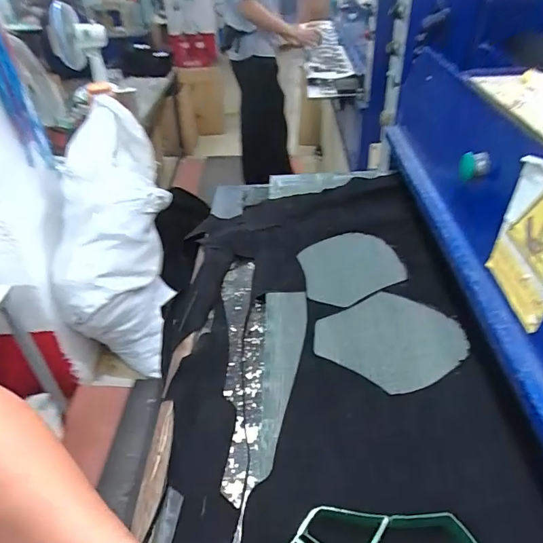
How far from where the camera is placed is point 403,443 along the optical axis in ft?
1.657

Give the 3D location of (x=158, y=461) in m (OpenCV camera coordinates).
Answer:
(-0.138, 0.233, 0.532)

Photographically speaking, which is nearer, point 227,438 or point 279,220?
point 227,438

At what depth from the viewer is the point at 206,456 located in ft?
1.814

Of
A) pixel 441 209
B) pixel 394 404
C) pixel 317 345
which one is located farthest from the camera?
pixel 441 209

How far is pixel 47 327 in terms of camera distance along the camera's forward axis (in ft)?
5.410

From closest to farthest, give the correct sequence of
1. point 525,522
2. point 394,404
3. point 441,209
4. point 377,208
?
point 525,522
point 394,404
point 441,209
point 377,208

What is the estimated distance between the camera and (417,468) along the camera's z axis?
1.575ft

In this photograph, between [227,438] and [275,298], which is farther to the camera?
[275,298]

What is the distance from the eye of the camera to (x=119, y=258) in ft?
5.136

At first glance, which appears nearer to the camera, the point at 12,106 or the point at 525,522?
the point at 525,522

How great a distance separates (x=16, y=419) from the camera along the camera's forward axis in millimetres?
336

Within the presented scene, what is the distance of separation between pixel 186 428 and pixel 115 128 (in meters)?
1.481

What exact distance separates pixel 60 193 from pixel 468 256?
4.446ft

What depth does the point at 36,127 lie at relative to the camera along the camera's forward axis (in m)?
1.533

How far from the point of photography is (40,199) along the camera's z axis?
1.437 meters

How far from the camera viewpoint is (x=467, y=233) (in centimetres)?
67.0

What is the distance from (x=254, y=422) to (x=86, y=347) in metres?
1.581

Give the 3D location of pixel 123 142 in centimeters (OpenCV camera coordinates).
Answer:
(-60.5, -52.7, 178.2)

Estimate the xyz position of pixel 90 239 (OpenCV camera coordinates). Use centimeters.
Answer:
(-63.2, -11.0, 152.0)

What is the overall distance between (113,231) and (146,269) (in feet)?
0.651

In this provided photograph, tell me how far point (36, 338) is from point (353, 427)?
4.653 feet

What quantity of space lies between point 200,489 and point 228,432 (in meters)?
0.082
